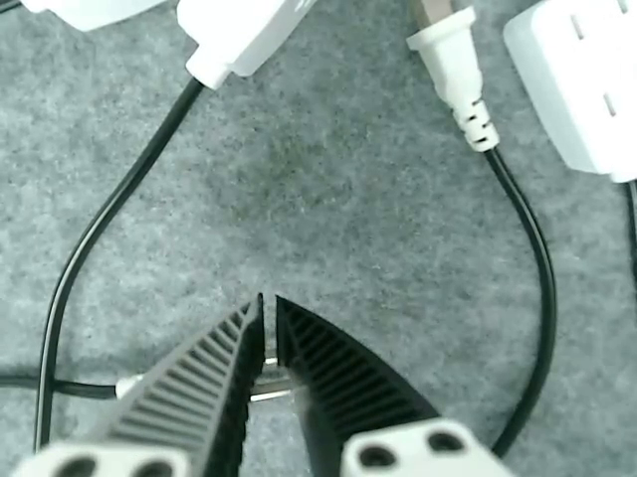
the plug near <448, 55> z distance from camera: 10.6 cm
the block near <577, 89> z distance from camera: 11.0 cm
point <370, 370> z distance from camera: 9.0 cm
